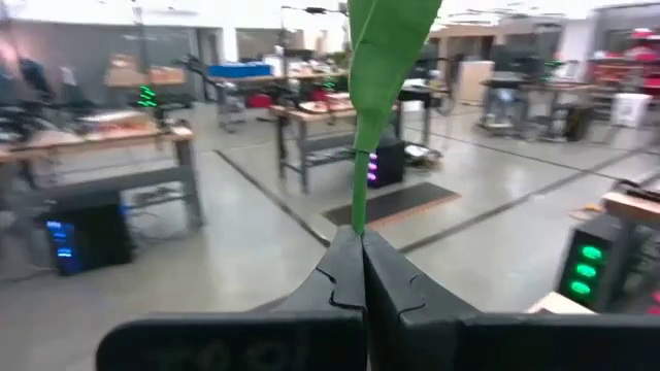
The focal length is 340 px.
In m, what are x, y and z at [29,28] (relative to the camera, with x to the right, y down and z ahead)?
(-3.769, -1.993, 4.132)

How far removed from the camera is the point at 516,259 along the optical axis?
2.396 m

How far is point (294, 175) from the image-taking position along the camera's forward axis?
3880 mm

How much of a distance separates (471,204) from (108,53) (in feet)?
16.604

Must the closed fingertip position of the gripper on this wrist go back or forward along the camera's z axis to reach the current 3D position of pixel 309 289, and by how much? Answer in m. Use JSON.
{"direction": "back", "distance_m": 0.043}

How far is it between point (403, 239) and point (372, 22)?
8.745 feet

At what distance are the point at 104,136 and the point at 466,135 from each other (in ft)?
16.195

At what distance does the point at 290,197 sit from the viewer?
3.362m

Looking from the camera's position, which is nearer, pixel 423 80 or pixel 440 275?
pixel 440 275

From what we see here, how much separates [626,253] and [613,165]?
3610 millimetres

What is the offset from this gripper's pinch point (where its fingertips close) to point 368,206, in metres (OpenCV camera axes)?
(0.335, 0.155, 3.055)

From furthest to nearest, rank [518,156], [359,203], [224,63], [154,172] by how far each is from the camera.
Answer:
1. [224,63]
2. [518,156]
3. [154,172]
4. [359,203]

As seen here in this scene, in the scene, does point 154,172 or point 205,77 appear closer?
point 154,172

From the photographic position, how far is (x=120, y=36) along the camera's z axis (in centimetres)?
457.1

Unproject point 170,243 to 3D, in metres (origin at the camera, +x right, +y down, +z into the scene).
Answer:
(-1.259, 0.433, 2.596)

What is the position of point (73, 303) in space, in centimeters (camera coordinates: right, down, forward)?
(-154.9, 69.2, 198.3)

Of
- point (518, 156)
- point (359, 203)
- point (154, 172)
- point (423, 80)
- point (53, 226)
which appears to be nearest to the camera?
point (359, 203)

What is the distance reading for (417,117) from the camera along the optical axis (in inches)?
195.53

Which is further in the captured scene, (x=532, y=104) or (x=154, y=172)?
(x=532, y=104)

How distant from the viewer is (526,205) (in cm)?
317.4

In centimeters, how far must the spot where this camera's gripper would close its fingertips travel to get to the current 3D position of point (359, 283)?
3.9

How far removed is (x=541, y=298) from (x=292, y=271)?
1577 millimetres

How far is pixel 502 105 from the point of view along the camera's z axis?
5414 mm

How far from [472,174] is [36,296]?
4.024 metres

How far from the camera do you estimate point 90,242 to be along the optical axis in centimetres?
221.1

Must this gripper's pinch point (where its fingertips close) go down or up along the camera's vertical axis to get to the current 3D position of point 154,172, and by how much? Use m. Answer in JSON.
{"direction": "up", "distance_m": 0.137}

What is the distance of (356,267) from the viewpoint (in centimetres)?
7.8
